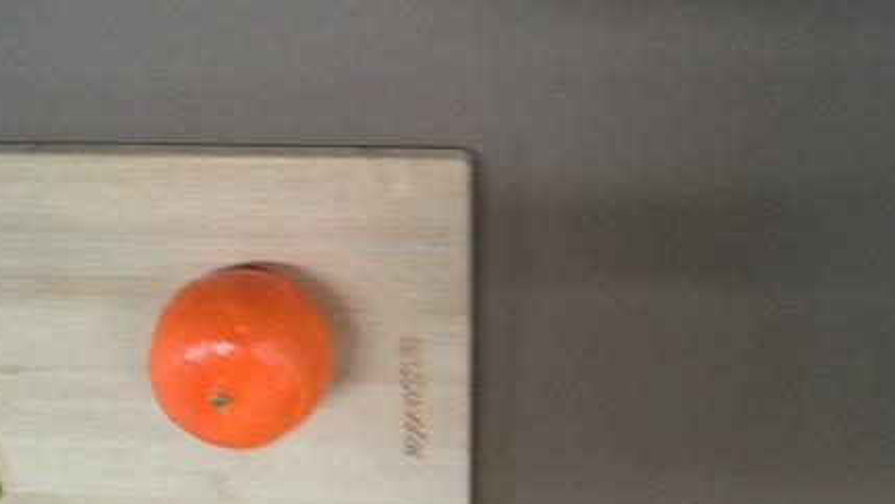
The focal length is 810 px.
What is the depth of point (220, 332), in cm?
31.5
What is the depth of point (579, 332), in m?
0.378
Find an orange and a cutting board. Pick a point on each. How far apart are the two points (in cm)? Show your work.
Orange: at (239, 361), depth: about 31.6 cm
Cutting board: at (42, 258), depth: about 35.8 cm
Offset in the image plane: about 10.9 cm
Depth offset = 35.8 - 31.6 = 4.2 cm
Straight-line distance = sqrt(offset in the image plane^2 + depth offset^2) = sqrt(10.9^2 + 4.2^2) = 11.7 cm
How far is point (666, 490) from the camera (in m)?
0.419
